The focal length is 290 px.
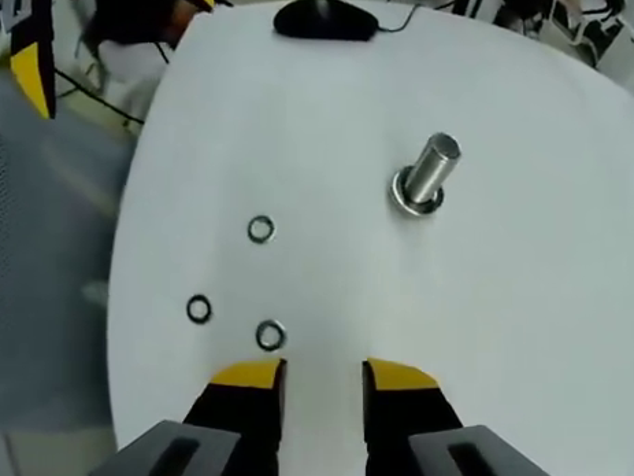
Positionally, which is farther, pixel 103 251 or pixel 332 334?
pixel 103 251

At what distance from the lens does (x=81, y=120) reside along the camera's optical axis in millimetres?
168

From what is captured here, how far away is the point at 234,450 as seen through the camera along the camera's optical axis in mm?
54

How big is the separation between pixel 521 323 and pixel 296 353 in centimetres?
15.9

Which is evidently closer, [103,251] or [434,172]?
[434,172]

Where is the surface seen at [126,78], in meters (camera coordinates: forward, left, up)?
(0.637, 0.566, 0.475)

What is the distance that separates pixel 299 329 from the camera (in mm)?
168

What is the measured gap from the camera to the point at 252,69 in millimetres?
235

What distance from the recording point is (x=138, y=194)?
19.7cm

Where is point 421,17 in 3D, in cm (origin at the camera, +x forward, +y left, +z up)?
(27.2, -13.3, 27.7)

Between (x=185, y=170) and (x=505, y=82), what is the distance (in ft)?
1.097

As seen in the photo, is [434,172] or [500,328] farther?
[500,328]

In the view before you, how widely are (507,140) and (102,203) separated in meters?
0.358

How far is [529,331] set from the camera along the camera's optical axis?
0.164 m

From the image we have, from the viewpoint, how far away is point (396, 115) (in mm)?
216

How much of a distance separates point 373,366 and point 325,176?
0.447ft

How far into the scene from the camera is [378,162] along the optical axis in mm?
202

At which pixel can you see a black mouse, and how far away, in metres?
[327, 21], 0.234 metres
